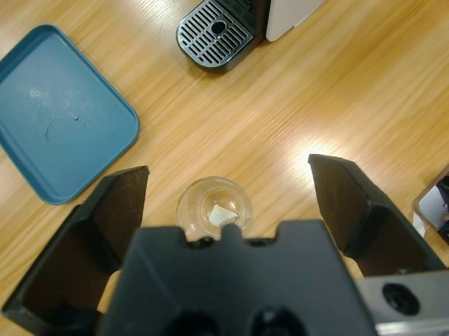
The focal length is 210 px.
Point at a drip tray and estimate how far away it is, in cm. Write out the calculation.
Position in the image: (211, 36)
Edges: (189, 57), (231, 15)
Size in the image = sqrt((231 - 189)^2 + (57 - 15)^2) = 59 px
True size: about 7.4 cm
Distance = focal length * true size / size in the image = 210 * 7.4 / 59 = 26.3 cm
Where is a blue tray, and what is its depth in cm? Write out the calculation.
Position in the image: (67, 124)
Edges: (8, 154), (98, 72)
Size in the image = sqrt((98 - 8)^2 + (154 - 72)^2) = 122 px
True size: about 17.0 cm
Distance = focal length * true size / size in the image = 210 * 17.0 / 122 = 29.3 cm
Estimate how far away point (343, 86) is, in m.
0.27
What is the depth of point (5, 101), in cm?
29.0
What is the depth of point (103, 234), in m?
0.08
